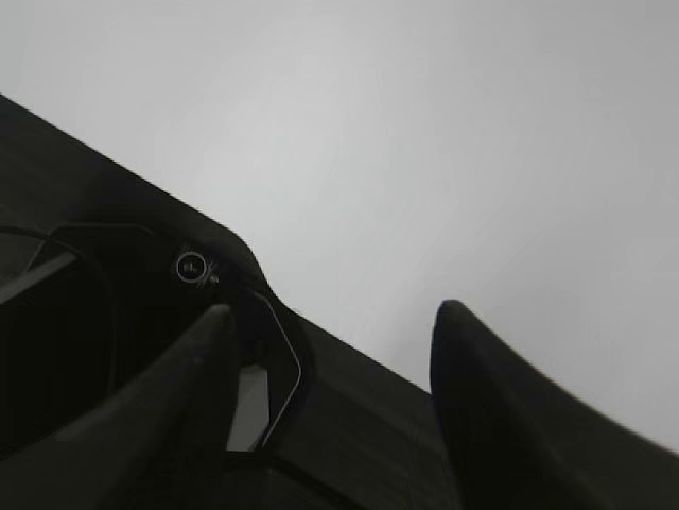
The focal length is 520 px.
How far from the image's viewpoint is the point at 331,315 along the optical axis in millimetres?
339

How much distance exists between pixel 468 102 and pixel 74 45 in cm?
25.5

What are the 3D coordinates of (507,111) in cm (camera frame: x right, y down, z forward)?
(10.6, -7.9, 33.5)

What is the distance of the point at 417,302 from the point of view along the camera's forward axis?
33.8 centimetres

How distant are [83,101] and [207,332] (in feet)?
0.964

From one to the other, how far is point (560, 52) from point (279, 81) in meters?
0.180

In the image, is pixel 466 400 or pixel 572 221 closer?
pixel 466 400

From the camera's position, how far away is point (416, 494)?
112.8 cm

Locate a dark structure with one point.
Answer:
(107, 352)

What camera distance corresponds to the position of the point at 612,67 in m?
0.334

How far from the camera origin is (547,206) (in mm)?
336

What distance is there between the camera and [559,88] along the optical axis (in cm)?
33.4

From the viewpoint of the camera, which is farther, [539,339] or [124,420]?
[539,339]

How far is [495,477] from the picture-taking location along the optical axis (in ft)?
0.268

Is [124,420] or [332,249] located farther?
[332,249]

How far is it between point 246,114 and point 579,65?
0.215 meters

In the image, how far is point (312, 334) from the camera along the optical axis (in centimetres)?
108.1

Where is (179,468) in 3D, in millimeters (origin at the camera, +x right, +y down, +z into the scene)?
(-25, 36, 81)
